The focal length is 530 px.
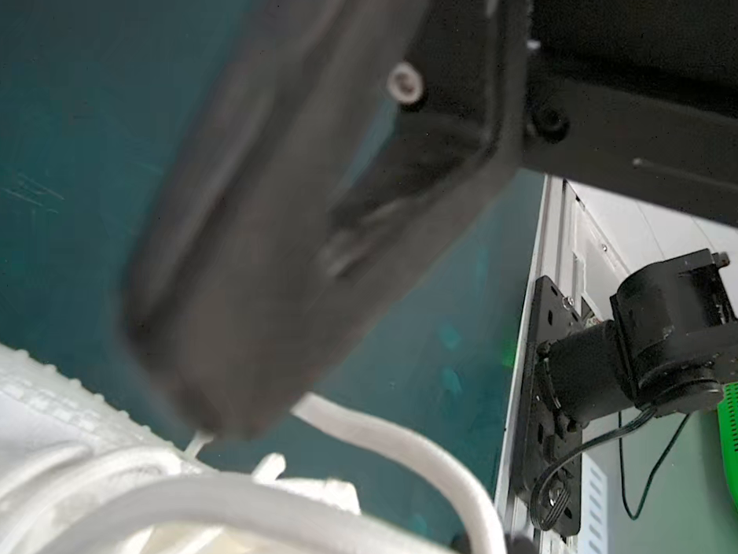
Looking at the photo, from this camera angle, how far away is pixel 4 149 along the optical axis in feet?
0.708

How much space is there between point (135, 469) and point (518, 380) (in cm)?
28.5

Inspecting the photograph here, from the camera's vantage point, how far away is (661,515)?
1.471 feet

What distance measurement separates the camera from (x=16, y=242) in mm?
206

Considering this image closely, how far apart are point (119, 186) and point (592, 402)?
310 mm

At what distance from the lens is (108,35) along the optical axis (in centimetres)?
26.3

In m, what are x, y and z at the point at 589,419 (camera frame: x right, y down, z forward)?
(0.165, 0.100, 0.371)

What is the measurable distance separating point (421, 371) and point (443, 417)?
0.094ft

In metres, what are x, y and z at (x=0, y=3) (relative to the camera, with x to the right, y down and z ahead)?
(-0.134, -0.097, 0.236)

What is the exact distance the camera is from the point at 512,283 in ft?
1.403

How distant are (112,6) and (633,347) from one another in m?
0.340

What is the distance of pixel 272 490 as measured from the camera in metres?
0.080

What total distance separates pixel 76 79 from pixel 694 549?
1.947ft

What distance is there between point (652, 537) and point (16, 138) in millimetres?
492

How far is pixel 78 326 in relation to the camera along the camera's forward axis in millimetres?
207

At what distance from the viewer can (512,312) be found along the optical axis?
0.409 metres

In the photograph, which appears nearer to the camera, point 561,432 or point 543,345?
point 561,432

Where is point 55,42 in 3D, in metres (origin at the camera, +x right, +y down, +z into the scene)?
(-0.120, -0.088, 0.245)

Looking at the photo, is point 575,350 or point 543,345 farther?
point 543,345

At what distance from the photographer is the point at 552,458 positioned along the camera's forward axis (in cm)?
34.4
